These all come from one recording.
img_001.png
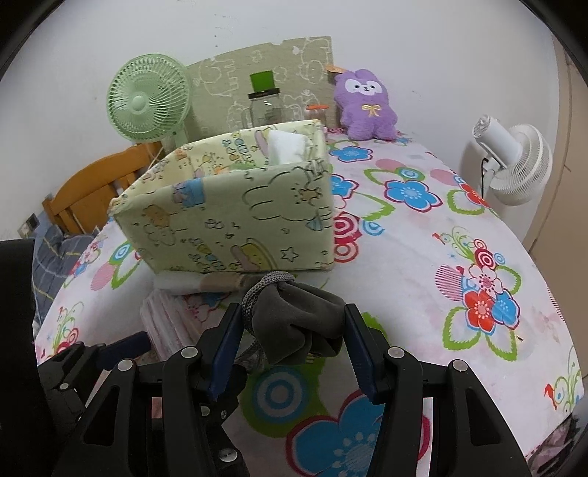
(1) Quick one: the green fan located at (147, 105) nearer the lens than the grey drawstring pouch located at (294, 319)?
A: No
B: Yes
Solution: A
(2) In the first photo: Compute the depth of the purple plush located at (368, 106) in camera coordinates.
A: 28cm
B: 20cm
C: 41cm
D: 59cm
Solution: C
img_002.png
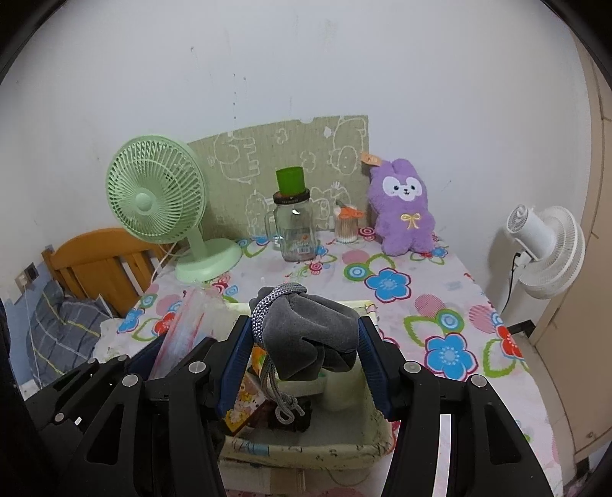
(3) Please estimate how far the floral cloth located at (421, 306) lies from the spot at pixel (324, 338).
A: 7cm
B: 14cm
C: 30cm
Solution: C
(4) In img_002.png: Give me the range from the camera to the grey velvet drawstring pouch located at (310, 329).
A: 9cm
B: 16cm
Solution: A
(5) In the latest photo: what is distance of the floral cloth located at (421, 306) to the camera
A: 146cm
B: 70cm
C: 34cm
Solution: C
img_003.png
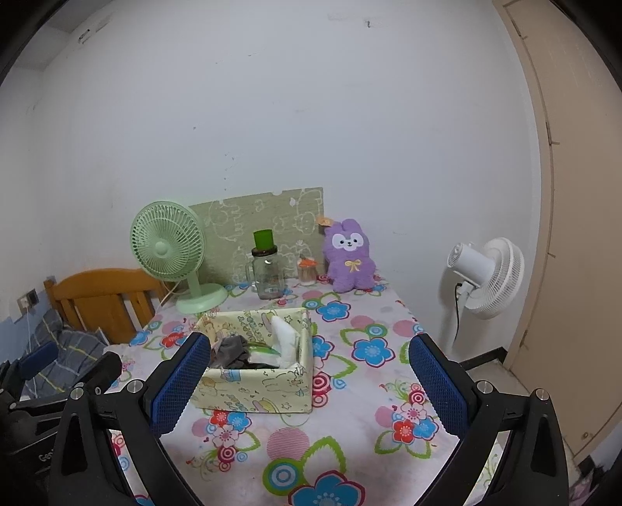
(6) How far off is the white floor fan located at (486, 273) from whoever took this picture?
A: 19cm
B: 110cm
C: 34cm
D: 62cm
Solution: D
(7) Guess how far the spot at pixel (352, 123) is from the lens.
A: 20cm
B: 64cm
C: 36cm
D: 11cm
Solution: B
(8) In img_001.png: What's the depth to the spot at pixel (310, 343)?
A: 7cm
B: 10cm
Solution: B
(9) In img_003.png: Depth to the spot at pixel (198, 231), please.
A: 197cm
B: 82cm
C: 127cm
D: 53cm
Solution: D
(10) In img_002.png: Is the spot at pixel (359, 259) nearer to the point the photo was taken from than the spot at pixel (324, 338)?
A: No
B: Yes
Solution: A
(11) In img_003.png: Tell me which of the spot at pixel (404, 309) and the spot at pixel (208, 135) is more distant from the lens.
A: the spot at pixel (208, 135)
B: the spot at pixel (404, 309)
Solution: A
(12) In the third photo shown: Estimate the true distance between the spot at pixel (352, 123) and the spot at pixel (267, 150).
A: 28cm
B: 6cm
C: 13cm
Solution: A
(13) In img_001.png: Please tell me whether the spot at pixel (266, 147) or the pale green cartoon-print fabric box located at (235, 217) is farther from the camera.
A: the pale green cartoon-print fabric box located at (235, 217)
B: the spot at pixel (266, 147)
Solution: B
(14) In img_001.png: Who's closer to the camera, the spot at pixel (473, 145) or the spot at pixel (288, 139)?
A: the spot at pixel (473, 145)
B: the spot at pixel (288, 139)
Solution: B
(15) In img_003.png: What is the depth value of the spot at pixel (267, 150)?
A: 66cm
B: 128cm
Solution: A
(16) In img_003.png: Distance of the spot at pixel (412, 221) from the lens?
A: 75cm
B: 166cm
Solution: A
